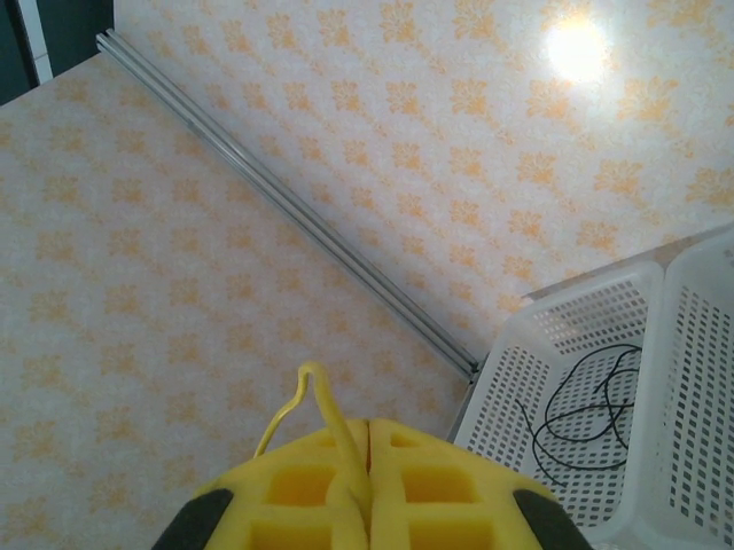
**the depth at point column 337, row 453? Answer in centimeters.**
7.4 centimeters.

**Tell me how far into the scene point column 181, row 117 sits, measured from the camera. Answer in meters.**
0.832 meters.

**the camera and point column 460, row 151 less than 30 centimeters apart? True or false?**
False.

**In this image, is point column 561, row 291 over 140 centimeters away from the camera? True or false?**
False.

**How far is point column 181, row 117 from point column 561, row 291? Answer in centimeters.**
73.0 centimeters.

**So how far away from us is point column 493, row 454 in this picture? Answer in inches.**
23.7 inches.

